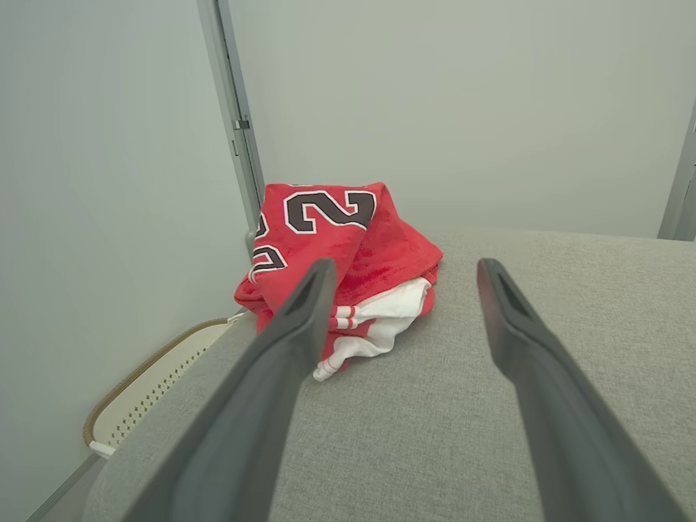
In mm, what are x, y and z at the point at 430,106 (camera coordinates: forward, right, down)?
(731, 175, -329)

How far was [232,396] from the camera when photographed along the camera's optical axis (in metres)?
0.07

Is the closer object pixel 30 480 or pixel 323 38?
pixel 30 480

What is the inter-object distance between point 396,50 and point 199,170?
1.532 feet

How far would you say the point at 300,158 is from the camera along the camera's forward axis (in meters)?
0.91

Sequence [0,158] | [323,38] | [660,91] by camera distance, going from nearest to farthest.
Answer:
1. [0,158]
2. [660,91]
3. [323,38]

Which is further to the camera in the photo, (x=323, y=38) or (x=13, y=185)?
(x=323, y=38)

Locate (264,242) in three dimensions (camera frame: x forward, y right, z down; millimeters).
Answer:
(301, -67, -15)

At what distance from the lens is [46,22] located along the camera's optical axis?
46.1cm

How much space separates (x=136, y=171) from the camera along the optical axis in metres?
0.60

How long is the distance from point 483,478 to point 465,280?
0.21 m

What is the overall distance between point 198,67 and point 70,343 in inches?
20.80

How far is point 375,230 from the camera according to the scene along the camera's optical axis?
1.133 ft

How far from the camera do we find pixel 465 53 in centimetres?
65.9

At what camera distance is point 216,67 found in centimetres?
74.0

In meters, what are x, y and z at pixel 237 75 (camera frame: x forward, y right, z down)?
(0.855, -0.261, -0.441)

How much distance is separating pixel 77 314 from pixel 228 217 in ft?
1.16

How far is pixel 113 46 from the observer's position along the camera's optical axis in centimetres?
54.6

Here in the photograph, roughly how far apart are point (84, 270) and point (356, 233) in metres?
0.46

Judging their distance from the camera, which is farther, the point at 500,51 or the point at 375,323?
the point at 500,51

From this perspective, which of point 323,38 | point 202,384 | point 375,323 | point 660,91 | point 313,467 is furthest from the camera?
point 323,38

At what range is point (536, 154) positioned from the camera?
2.270 feet

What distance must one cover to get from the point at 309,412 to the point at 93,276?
460 mm
